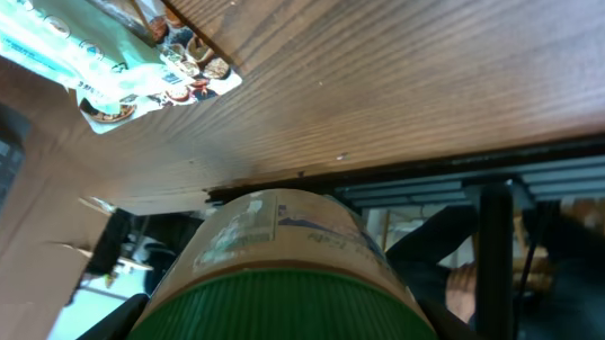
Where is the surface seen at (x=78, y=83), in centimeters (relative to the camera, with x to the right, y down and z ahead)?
(-15.0, -5.8, 24.0)

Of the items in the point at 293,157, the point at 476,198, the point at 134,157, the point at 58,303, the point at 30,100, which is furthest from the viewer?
the point at 58,303

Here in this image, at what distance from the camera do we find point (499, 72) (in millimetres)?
222

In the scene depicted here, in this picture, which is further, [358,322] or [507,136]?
[507,136]

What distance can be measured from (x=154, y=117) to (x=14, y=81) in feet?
0.53

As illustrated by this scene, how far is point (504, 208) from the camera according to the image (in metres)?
0.30

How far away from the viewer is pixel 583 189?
0.925 feet

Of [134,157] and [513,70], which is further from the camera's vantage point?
[134,157]

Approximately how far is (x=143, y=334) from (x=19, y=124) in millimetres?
548

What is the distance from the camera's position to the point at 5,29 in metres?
0.20

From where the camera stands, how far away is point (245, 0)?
220 mm

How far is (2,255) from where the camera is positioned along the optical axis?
739 millimetres

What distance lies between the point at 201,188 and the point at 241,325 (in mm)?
530

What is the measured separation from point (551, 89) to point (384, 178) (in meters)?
0.16

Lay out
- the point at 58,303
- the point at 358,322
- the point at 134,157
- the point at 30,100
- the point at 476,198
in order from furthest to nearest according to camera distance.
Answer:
1. the point at 58,303
2. the point at 134,157
3. the point at 30,100
4. the point at 476,198
5. the point at 358,322

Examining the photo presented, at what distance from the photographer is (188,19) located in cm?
24.5

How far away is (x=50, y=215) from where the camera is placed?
2.659 ft

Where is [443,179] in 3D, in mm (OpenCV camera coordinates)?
(123, 9, 322)

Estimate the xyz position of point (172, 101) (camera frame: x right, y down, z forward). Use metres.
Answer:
(-0.104, -0.054, 0.291)

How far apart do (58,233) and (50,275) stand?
94 mm

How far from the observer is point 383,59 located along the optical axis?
235 mm

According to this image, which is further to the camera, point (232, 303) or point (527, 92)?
point (527, 92)

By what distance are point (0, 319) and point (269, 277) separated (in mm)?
942
